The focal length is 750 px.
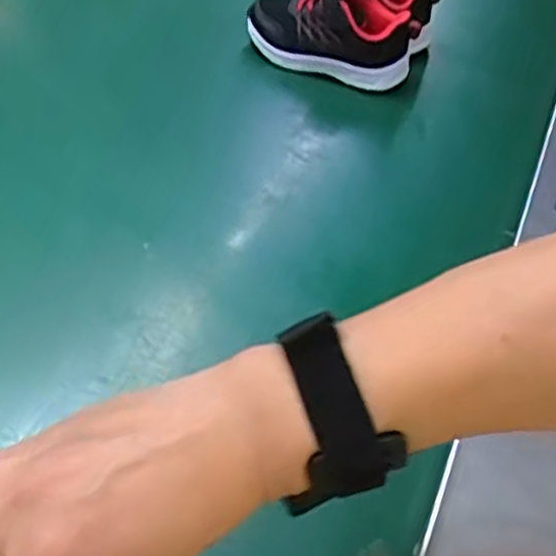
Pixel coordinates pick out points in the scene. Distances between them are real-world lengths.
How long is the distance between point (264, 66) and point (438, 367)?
1.629 feet

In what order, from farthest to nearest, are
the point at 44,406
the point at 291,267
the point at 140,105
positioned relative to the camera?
the point at 140,105, the point at 291,267, the point at 44,406

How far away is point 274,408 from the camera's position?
256mm

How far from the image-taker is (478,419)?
26.2cm

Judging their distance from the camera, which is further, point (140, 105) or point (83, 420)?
point (140, 105)

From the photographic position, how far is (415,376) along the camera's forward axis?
255mm

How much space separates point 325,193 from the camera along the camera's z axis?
22.14 inches

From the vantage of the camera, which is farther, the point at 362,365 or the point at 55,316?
the point at 55,316

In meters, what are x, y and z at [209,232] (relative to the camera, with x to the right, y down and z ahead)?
(-0.047, -0.032, 0.523)

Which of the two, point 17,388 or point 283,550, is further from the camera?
point 17,388

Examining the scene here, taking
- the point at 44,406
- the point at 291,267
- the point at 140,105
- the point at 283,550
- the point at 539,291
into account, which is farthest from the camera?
the point at 140,105

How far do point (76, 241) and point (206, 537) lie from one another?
303mm

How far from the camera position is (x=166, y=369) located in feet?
1.455

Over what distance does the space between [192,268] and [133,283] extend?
0.135ft

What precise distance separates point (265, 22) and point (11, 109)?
23.8cm

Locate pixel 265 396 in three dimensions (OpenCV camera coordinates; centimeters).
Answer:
(-0.4, 4.1, 25.9)

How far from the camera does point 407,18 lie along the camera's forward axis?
63.8 cm

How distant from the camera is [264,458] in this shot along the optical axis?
0.841 ft

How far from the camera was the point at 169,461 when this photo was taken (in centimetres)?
25.2

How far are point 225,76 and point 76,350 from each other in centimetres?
32.2

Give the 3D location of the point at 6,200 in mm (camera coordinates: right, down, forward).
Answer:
(-189, -54, 532)

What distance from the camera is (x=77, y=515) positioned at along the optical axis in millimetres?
244

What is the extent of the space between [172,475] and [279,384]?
0.046 meters
